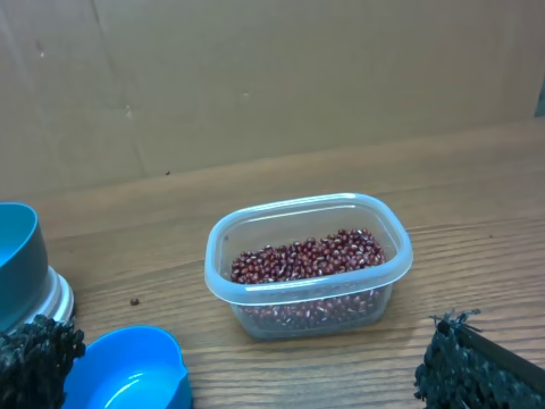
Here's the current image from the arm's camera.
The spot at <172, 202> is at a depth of 53.5 centimetres.
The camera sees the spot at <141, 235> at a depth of 46.9 centimetres.
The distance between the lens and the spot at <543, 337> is 27.9 centimetres.
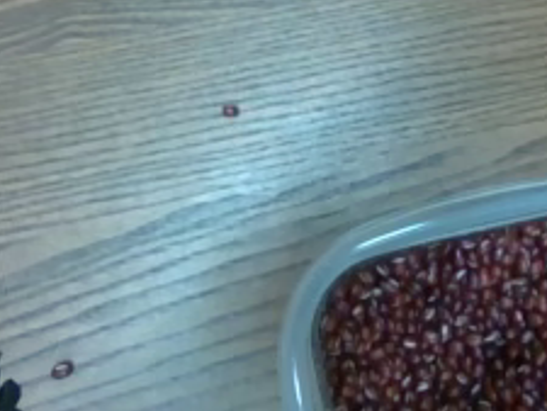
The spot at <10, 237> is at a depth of 34.8 centimetres.
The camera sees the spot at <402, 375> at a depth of 31.2 centimetres.
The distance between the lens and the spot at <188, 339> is 34.4 centimetres.
